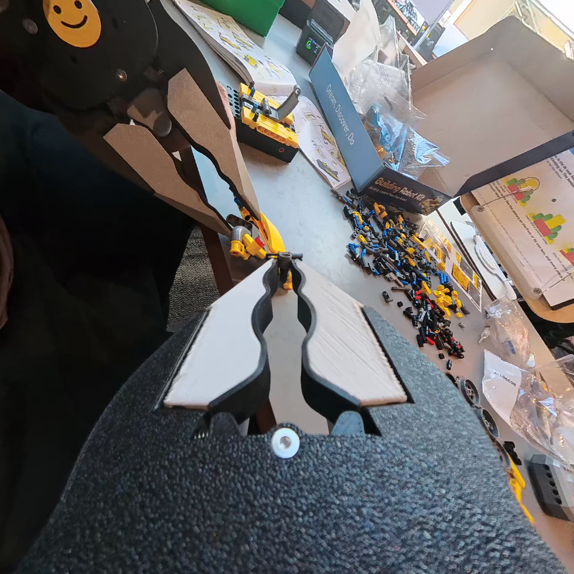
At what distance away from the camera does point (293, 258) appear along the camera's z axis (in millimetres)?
156

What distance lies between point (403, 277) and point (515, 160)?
0.321 m

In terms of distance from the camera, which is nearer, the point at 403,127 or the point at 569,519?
the point at 569,519

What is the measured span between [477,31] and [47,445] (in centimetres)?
662.2

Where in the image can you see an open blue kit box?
(374,154)

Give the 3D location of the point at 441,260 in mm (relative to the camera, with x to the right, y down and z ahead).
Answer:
(301, -52, 473)

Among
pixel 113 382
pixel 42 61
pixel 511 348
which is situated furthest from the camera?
pixel 511 348

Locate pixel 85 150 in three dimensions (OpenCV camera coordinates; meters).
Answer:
(-0.249, -0.169, 0.303)

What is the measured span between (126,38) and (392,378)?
217mm

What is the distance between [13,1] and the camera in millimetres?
124

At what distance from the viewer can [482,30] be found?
3980 millimetres

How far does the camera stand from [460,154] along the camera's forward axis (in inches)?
20.13

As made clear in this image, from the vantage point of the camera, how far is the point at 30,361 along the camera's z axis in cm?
18.6

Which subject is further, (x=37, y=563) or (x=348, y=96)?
(x=348, y=96)

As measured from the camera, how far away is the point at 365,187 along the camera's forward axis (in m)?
0.391

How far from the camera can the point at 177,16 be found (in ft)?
1.135

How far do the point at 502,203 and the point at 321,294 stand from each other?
0.608 meters

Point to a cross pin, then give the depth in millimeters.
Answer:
(283,257), 147 millimeters

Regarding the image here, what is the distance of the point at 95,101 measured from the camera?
14.4 cm

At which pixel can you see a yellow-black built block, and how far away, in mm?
(267, 128), 281 mm
